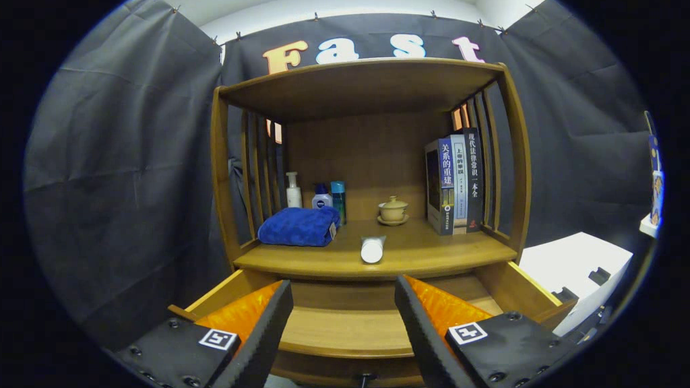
Prompt: does the spot at pixel column 308, row 96 sit closer to the lens than the spot at pixel column 229, row 47 does
Answer in JSON.
Response: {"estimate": true}

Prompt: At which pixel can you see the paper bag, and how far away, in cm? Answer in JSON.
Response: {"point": null, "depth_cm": null}

Prompt: Distance of the spot at pixel column 353, row 38 from the lens (cm)? Answer in JSON.
Response: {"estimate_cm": 82.9}

Prompt: Need depth of the folded blue towel from the camera. Give it in cm. Answer in JSON.
Response: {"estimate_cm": 47.1}

Prompt: Locate the countertop and estimate the distance from the camera (cm). Answer in JSON.
Response: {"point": [444, 249], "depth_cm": 39.0}

